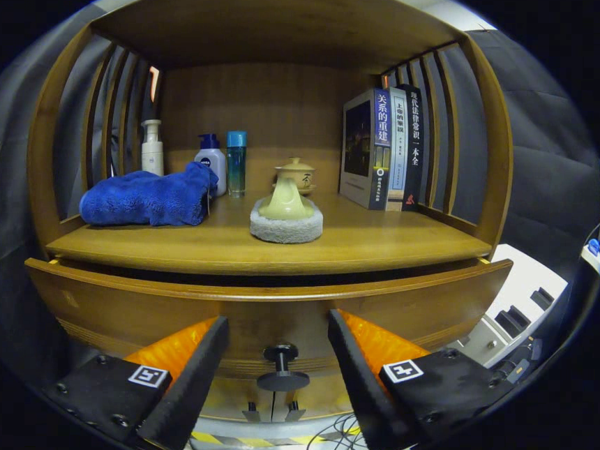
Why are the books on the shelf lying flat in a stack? The books are not lying flat; they are standing upright on the right side of the shelf.
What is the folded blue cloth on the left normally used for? Drying or wiping things
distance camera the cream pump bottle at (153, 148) Around 36.0 centimetres
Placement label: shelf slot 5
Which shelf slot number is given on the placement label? The placement label gives shelf slot 5.
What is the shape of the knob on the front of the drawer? The drawer knob is round.
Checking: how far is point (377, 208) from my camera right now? Around 38.7 centimetres
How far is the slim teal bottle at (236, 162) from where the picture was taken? Around 41.5 centimetres
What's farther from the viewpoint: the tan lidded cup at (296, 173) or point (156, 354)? The tan lidded cup at (296, 173)
